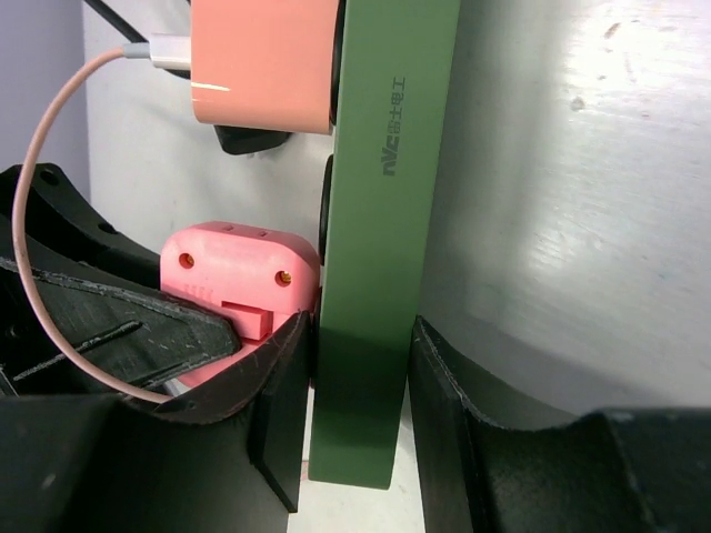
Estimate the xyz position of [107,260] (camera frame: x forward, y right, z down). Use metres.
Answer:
(0.177, -0.105, -0.005)

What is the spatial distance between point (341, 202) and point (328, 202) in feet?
0.042

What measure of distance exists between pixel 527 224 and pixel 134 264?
149 mm

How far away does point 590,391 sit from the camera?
0.126m

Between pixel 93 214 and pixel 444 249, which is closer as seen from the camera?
pixel 444 249

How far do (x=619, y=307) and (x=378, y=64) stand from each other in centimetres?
9.2

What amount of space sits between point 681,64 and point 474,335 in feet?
0.310

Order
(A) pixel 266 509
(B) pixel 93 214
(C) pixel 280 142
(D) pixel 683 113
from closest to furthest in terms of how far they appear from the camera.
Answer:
(A) pixel 266 509 < (D) pixel 683 113 < (B) pixel 93 214 < (C) pixel 280 142

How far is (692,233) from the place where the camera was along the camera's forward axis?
4.07 inches

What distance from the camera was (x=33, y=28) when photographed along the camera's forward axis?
464 millimetres

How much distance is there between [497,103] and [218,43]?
8.6cm

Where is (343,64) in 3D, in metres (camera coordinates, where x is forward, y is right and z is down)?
(0.116, -0.005, -0.056)

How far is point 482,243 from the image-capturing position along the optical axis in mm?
146

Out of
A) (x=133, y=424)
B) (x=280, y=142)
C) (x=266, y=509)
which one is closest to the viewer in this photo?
(x=133, y=424)

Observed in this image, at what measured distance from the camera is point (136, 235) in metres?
0.422

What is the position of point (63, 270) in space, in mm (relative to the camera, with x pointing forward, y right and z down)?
(151, -105, -1)

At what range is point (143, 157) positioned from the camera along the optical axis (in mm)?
375

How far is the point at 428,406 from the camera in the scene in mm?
97

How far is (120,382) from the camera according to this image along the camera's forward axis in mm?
154

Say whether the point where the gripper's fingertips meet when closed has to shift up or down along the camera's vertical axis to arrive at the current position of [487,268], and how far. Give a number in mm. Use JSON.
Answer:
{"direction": "up", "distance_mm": 20}

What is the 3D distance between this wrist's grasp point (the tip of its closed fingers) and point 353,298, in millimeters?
23

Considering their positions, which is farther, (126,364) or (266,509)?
(126,364)

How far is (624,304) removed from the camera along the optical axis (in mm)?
116

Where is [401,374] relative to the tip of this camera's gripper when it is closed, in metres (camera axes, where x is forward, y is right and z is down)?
(-0.016, 0.013, 0.013)

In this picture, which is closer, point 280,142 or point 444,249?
point 444,249

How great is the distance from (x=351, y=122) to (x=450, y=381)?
2.87 inches

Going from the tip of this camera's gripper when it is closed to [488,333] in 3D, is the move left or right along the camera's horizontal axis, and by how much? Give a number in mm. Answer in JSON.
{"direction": "right", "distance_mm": 44}
